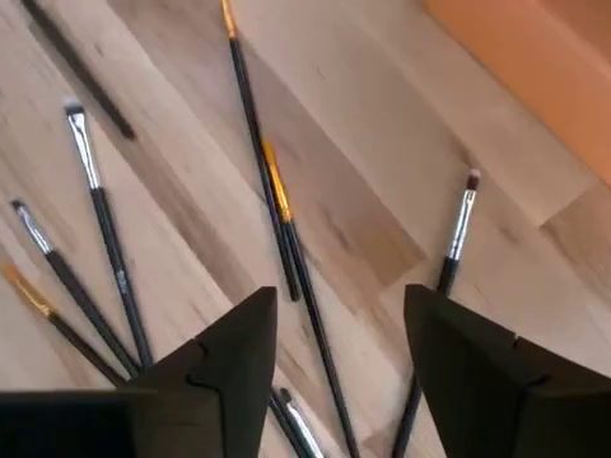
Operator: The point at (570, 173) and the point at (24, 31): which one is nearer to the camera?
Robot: The point at (570, 173).
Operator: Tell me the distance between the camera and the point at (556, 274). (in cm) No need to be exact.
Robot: 17 cm.
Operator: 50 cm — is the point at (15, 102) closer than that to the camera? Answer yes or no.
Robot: Yes.
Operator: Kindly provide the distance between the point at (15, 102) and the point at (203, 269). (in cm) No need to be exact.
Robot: 14 cm.
